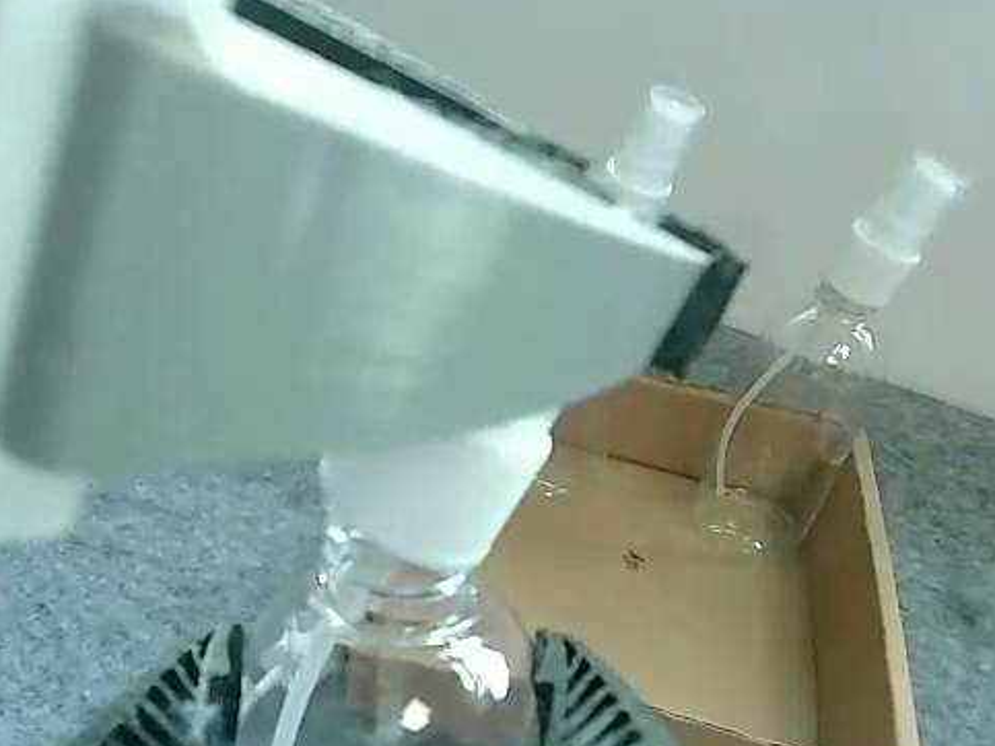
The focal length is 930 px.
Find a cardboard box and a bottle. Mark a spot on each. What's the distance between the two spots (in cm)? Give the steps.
Cardboard box: at (767, 658), depth ≈ 30.8 cm
Bottle: at (775, 464), depth ≈ 34.6 cm
Gap in the image plane ≈ 6.7 cm
Depth gap = 34.6 - 30.8 = 3.8 cm
Distance = sqrt(gap in the image plane^2 + depth gap^2) = sqrt(6.7^2 + 3.8^2) = 7.7 cm
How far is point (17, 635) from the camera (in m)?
0.284
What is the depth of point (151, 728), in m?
0.100
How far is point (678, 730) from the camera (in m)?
0.242
